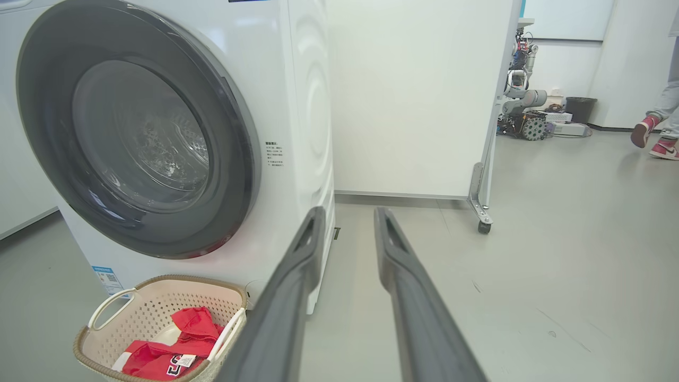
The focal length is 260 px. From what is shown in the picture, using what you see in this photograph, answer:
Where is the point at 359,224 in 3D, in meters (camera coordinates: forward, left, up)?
(1.092, -0.092, -0.058)

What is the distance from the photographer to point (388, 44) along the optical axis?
924 millimetres

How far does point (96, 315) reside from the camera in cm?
50.8

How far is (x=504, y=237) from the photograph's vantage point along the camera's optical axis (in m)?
0.957

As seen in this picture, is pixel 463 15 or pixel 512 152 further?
pixel 512 152

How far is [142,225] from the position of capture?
21.85 inches

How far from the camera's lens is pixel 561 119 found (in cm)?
244.4

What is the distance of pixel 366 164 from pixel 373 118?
0.639 ft

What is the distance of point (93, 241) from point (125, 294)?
0.577 feet

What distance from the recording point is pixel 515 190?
130.1 cm

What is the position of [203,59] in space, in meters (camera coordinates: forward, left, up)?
(0.372, 0.194, 0.220)

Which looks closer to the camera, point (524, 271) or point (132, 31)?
point (132, 31)

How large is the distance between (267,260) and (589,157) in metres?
2.241

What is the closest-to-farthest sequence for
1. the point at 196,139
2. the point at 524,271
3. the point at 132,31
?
the point at 132,31
the point at 196,139
the point at 524,271

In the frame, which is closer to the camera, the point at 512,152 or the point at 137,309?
the point at 137,309

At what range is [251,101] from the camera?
43.1 cm

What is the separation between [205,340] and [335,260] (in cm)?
45.6

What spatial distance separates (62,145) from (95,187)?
10.0 centimetres

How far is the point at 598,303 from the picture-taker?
661 mm

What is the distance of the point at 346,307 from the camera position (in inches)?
28.05

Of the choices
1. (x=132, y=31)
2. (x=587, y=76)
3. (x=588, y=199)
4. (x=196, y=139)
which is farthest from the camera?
(x=587, y=76)

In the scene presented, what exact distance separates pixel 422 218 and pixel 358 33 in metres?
0.756

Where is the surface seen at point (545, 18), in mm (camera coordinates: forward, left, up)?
(2469, -2089, 1937)
